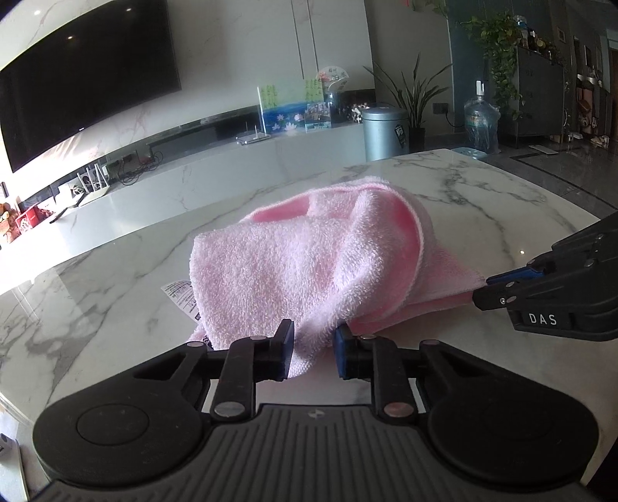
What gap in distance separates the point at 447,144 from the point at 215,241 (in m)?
2.30

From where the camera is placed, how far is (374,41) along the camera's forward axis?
150.7cm

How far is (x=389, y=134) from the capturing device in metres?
1.35

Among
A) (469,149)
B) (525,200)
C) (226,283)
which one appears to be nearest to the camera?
(226,283)

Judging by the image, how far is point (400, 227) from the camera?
0.19 meters

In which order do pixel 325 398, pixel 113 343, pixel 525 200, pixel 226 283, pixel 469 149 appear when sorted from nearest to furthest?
1. pixel 325 398
2. pixel 226 283
3. pixel 113 343
4. pixel 525 200
5. pixel 469 149

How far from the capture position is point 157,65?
1.08 m

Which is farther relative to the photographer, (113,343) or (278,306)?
(113,343)

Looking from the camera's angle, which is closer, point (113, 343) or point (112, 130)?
point (113, 343)

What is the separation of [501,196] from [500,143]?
95.08 inches

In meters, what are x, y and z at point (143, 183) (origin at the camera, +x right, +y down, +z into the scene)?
(-0.860, -0.364, 1.246)

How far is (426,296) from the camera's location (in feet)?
0.63

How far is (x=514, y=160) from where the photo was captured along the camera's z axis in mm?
1757

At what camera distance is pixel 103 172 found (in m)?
1.28

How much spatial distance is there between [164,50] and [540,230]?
166.1cm

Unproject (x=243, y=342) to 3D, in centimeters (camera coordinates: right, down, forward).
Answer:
(-2.6, 3.1, 10.0)

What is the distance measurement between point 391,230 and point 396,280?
34 mm

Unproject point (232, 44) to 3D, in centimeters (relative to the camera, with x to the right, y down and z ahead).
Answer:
(-45.7, -117.9, 125.4)

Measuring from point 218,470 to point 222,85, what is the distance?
1729mm

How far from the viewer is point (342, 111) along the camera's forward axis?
1.59 metres

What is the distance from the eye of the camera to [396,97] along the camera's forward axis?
1.65 m

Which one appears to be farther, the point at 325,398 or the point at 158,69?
the point at 158,69

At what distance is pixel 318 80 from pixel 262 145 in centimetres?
58.0
